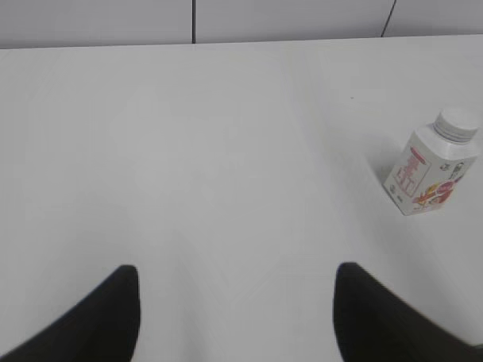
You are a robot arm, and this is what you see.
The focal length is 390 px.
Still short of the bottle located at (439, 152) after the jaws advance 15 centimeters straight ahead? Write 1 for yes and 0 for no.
1
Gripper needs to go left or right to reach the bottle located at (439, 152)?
right
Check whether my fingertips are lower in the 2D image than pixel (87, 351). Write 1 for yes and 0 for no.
0
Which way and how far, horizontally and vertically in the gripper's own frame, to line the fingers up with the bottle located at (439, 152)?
right 21.5 centimeters, down 4.7 centimeters
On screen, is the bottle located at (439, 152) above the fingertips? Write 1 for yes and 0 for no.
1
